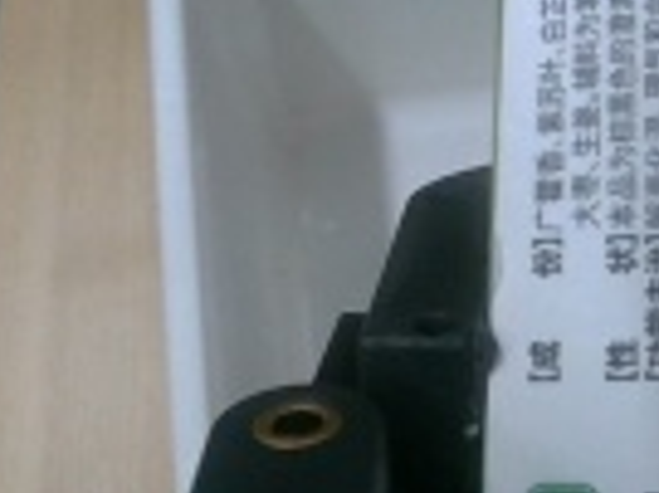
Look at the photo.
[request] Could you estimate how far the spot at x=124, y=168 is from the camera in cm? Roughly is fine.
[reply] 37
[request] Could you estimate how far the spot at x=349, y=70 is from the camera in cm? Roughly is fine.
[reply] 35
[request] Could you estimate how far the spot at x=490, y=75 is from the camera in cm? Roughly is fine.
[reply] 36
